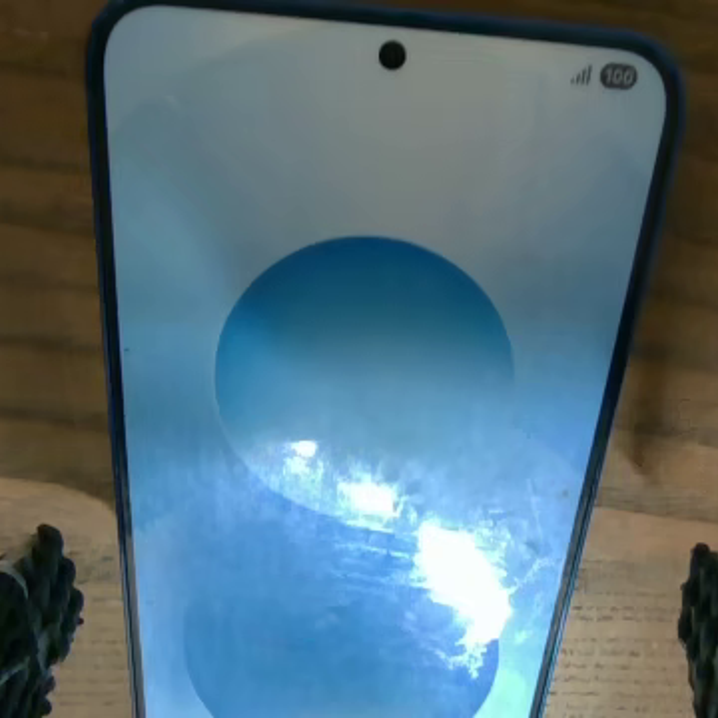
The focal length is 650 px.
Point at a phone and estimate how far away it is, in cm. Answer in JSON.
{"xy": [381, 170], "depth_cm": 8.4}
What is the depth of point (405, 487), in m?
0.101
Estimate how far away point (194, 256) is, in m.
0.087
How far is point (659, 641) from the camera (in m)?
0.126
